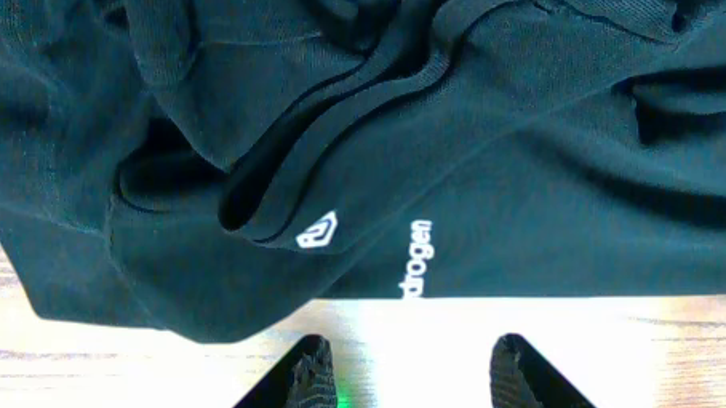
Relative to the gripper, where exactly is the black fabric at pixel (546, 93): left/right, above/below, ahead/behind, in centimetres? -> Roughly 4.7 cm to the right, 1.8 cm up and 10.4 cm forward.
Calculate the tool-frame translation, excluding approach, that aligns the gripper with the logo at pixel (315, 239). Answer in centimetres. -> In gripper coordinates, pointing the fingers straight at the logo at pixel (315, 239) calls for a shift of 3.7 cm to the left and 3.9 cm down.
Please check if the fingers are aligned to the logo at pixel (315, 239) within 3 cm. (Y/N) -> N
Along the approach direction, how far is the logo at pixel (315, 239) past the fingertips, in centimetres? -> Roughly 10.0 cm.
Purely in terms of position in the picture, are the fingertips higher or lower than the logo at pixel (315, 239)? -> The fingertips are lower in the picture.
